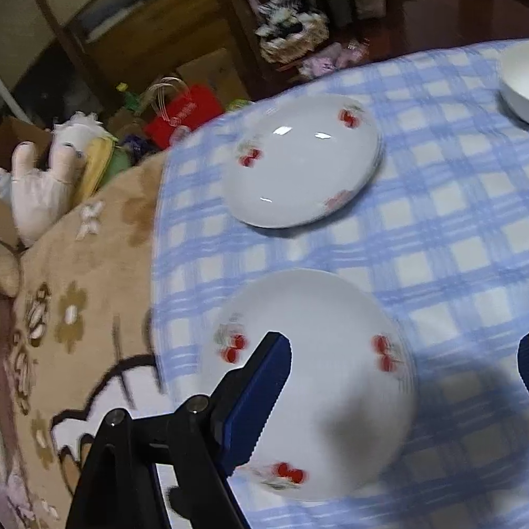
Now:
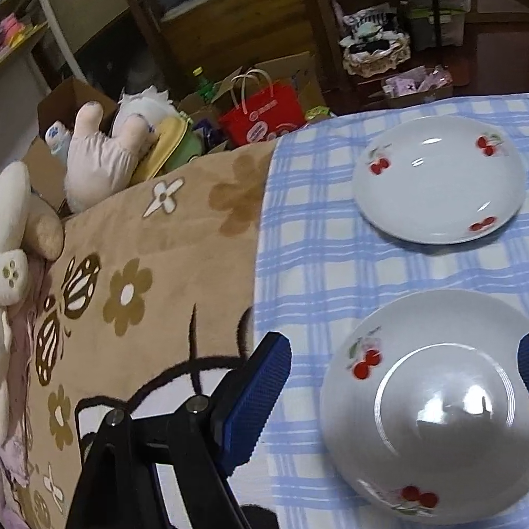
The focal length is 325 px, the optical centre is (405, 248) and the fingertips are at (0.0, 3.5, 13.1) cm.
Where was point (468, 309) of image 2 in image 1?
[308, 287]
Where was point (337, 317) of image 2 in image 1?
[208, 308]
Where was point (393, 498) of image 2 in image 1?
[267, 474]
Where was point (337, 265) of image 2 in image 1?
[209, 260]
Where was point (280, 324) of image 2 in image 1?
[170, 320]
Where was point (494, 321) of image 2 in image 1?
[333, 297]
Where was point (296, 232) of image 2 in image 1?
[179, 235]
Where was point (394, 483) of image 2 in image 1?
[266, 460]
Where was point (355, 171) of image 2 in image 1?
[226, 167]
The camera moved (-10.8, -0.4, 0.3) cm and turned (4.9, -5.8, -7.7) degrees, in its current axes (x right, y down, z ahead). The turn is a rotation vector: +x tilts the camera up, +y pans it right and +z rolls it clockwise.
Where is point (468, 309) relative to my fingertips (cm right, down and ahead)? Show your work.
Match in image 1: (308, 287)
Lens distortion: small
Without the rotation = (308, 287) rotated by (-4.9, 5.8, 7.7) degrees = (336, 303)
Parallax in x = 336 - 468 = -132 px
Pixels from centre = 336 - 405 = -69 px
Depth = (focal length * move right - pixels from centre * move ahead) / parallax = (325 * (-10.8) - (-69) * 0.3) / (-132) = (-3510 - (-20.7)) / (-132) = -3489.3 / (-132) = 26.4 cm
Right of the camera ~ 5.2 cm
Down from the camera ~ 5.1 cm
From the fingertips = (right, down, depth) - fingertips = (5.2, 5.1, 26.4) - (0.0, 3.5, 13.1) = (5.2, 1.6, 13.3) cm
If I closed now, would that point be between the fingertips? no
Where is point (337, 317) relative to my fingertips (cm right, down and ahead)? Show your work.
Match in image 1: (208, 308)
Lens distortion: too large to triangulate
Depth ~ 27.6 cm
Right of the camera ~ -6.0 cm
Down from the camera ~ 6.0 cm
From the fingertips = (right, down, depth) - fingertips = (-6.0, 6.0, 27.6) - (0.0, 3.5, 13.1) = (-6.0, 2.5, 14.5) cm
If I closed now, would that point be between the fingertips? no
